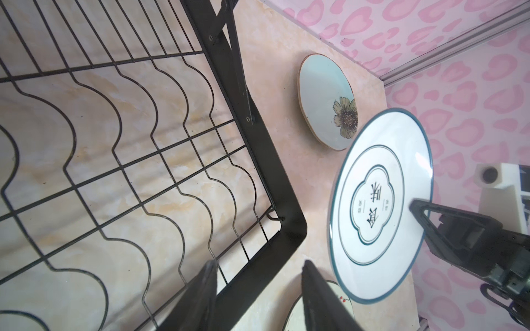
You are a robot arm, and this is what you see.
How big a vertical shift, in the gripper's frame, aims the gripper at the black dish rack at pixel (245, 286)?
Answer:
Down: 131 millimeters
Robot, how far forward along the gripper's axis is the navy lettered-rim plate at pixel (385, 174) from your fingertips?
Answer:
123 millimeters
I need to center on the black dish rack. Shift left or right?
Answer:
Left
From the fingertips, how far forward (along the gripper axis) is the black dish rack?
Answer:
72 millimeters
